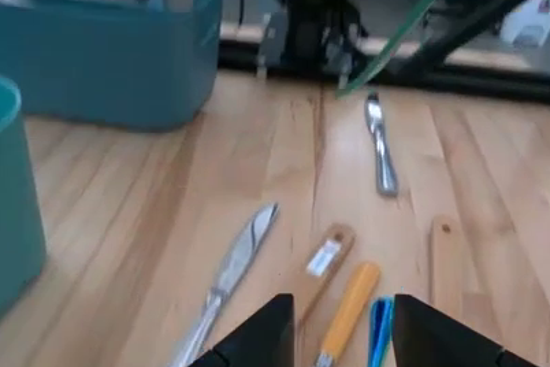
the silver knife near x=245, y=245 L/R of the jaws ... left
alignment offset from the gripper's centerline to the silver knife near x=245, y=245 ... 58 mm left; 66 mm down
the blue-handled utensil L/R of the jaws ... right
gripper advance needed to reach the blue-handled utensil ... 182 mm
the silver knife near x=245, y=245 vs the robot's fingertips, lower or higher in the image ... higher
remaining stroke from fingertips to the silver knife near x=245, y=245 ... 225 mm
